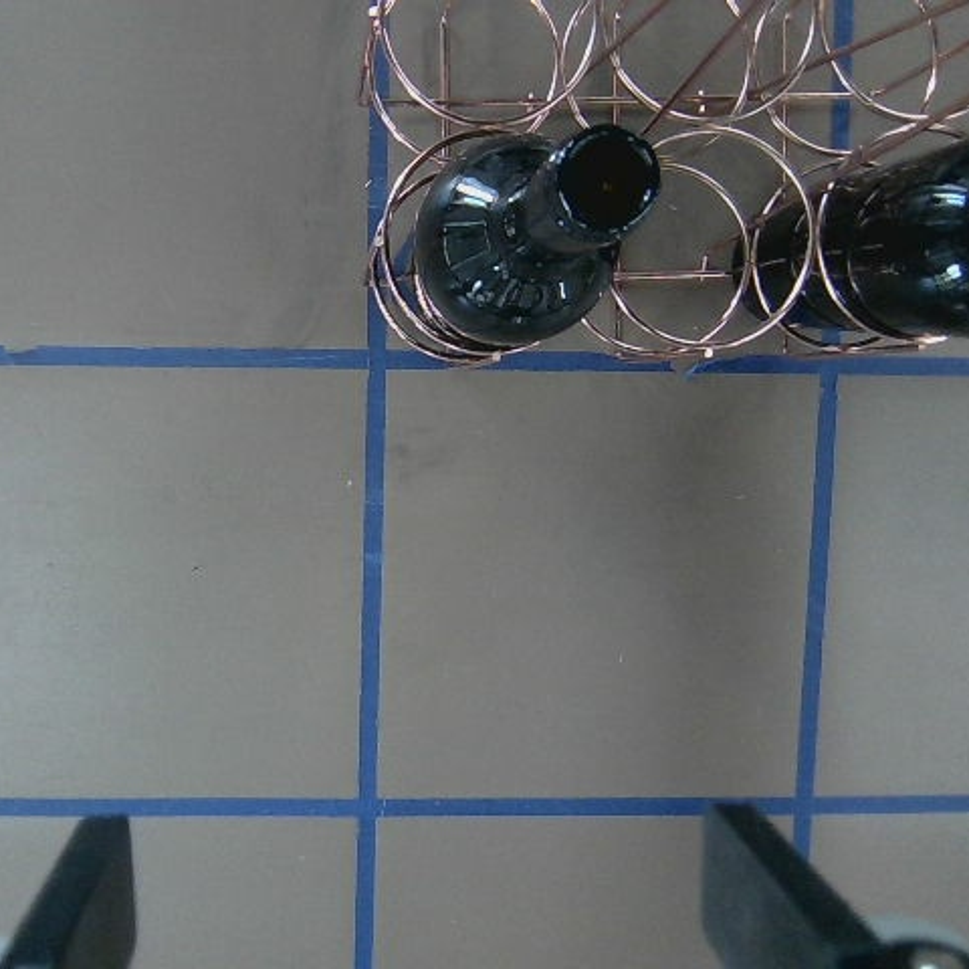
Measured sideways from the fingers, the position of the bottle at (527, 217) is 39 millimeters to the right.
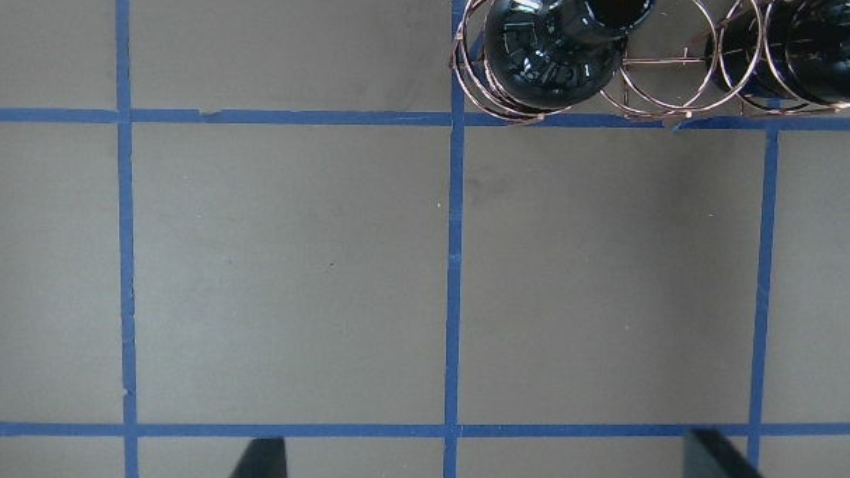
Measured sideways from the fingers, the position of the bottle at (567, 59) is 50 millimeters to the right.
